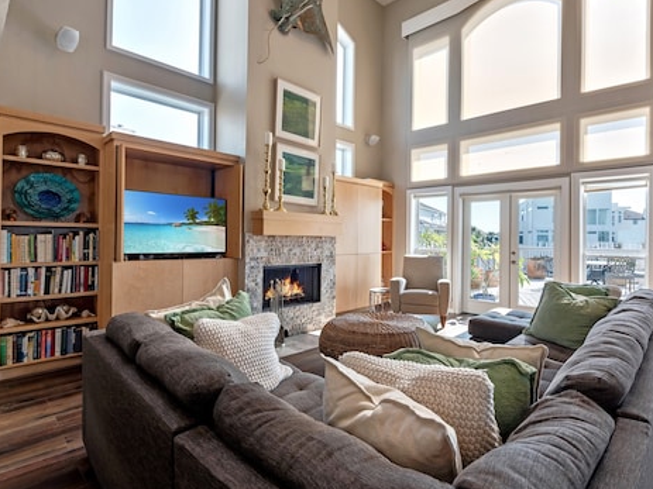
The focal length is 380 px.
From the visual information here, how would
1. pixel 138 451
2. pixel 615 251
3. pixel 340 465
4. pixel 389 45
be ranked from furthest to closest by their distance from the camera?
1. pixel 389 45
2. pixel 615 251
3. pixel 138 451
4. pixel 340 465

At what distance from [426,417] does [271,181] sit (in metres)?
3.78

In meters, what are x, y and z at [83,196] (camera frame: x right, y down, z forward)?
(-2.12, -0.43, 3.66)

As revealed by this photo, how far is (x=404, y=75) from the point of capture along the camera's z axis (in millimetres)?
6388

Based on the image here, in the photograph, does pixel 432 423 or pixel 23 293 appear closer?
pixel 432 423

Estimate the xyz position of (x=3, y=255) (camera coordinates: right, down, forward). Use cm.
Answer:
(-242, 8, 320)

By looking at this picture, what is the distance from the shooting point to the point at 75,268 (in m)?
3.56

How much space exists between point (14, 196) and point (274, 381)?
9.37 ft

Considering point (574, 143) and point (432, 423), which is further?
point (574, 143)

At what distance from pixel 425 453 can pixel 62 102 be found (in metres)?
4.18

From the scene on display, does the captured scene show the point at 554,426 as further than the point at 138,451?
No

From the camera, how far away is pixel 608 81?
4203mm

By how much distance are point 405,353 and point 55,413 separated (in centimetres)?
251

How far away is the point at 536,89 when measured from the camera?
4.89m

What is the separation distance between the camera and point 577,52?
4411 millimetres

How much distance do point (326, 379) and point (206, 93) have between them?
4282 mm

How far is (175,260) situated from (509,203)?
428 centimetres

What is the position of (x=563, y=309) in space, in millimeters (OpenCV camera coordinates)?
(1594, 434, 2382)

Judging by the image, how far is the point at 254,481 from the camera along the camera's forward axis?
0.77 metres

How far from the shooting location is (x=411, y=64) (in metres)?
6.31

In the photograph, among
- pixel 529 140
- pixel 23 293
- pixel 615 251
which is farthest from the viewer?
pixel 529 140

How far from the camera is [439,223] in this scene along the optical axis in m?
5.96

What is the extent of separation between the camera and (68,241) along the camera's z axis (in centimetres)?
349
